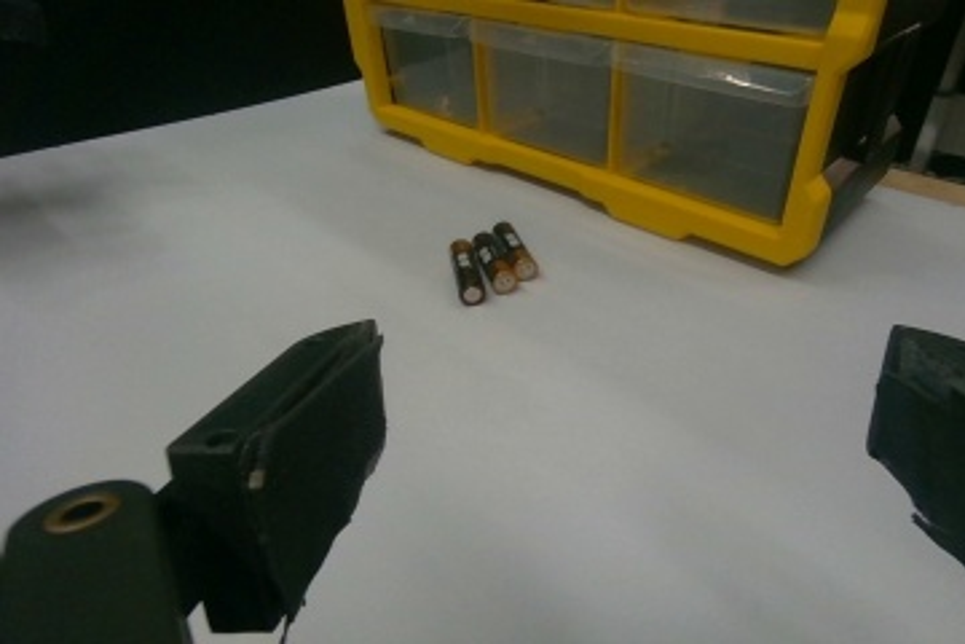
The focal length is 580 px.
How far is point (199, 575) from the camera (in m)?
0.065
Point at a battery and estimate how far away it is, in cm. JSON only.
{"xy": [518, 258], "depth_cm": 32.1}
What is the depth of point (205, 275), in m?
0.330
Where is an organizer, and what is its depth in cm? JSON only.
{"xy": [695, 111], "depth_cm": 32.4}
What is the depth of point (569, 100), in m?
0.378
